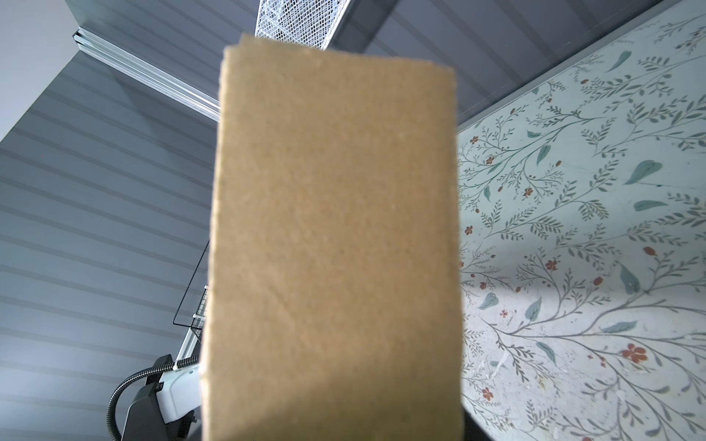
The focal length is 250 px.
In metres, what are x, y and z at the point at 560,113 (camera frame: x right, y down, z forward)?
(0.342, -0.147, 0.383)

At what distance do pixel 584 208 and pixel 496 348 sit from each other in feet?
0.677

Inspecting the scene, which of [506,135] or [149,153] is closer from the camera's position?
[506,135]

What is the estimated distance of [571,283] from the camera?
0.298 metres

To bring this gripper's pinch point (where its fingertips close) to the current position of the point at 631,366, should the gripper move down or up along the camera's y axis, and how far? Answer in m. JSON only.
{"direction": "down", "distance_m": 0.085}

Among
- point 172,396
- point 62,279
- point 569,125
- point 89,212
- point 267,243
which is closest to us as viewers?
point 267,243

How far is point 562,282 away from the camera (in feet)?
1.004

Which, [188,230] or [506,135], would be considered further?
[188,230]

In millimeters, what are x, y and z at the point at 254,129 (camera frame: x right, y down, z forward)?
(-19, -18, 55)

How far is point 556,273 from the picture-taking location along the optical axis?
1.032 feet

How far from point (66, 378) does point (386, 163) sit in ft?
2.842

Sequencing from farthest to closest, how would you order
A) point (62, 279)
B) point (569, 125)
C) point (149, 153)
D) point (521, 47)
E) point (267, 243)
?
point (149, 153), point (62, 279), point (521, 47), point (569, 125), point (267, 243)

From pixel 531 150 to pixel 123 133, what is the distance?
95.6 cm

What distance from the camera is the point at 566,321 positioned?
28.9cm

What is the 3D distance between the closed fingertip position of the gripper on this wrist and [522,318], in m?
0.348

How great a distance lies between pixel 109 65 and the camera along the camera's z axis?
0.693m

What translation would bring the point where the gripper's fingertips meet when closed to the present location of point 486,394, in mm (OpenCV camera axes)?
(200, 177, 240)

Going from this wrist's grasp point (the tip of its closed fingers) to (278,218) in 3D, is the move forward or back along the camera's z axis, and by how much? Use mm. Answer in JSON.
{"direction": "back", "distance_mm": 40}

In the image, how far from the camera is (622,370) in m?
0.240

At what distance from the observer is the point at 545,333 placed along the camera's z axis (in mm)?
302

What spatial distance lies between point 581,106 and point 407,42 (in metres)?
0.297

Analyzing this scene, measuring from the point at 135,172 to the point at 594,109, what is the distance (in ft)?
3.189

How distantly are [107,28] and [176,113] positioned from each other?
224mm

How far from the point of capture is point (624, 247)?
269 millimetres

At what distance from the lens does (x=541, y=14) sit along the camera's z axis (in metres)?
0.384

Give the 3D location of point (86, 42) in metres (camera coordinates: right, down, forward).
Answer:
(-0.674, -0.431, 0.657)

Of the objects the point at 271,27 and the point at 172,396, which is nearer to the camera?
the point at 172,396
